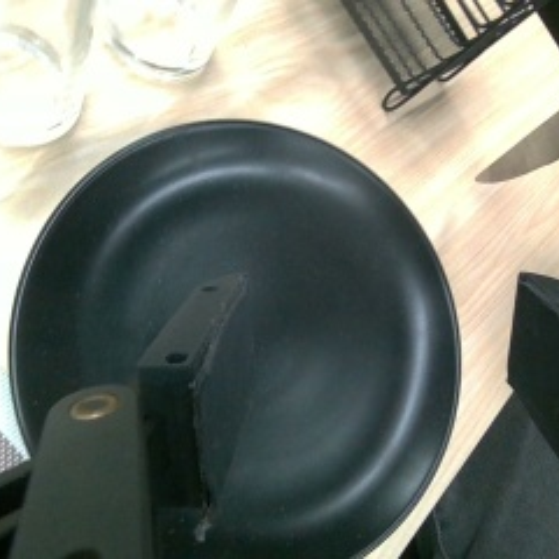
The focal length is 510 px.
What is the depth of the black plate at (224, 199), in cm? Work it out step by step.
Real size ≈ 20.9 cm
Edges: (54, 216), (439, 458)
Size in pixels = √((439 − 54)² + (458 − 216)²) = 455 px
Depth = focal length × real size ÷ size in pixels = 510 × 20.9 ÷ 455 = 23.4 cm
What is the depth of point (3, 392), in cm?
20.5
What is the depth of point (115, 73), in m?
0.258
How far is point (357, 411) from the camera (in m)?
0.266
